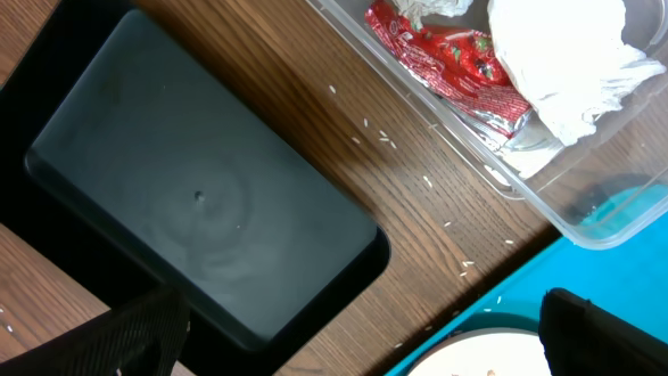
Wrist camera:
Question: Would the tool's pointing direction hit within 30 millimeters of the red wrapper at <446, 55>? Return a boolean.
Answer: False

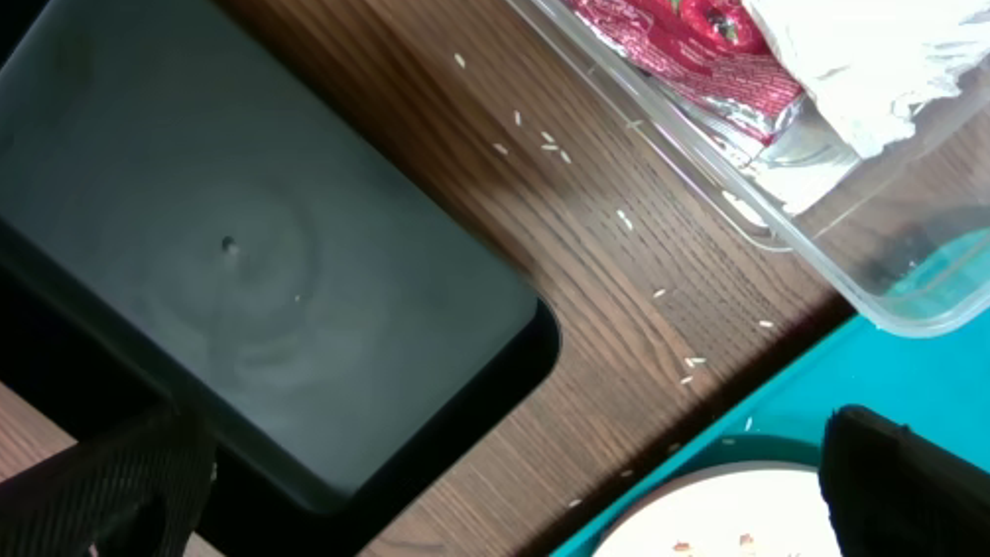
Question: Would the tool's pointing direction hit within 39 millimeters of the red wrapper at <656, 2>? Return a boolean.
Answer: False

